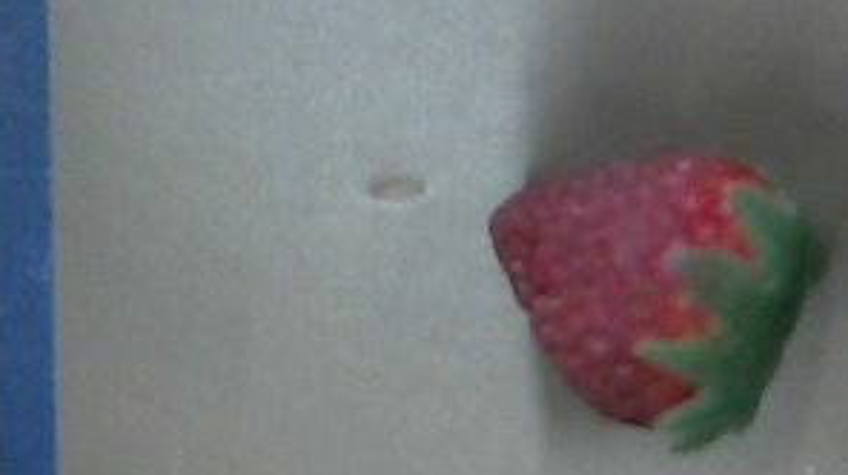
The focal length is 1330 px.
<question>depth from camera for the red strawberry at (660, 270)</question>
<answer>That's 13.3 centimetres.</answer>
<question>Determine the physical width of the red strawberry at (660, 270).</question>
<answer>About 3.1 centimetres, judging by the image.</answer>
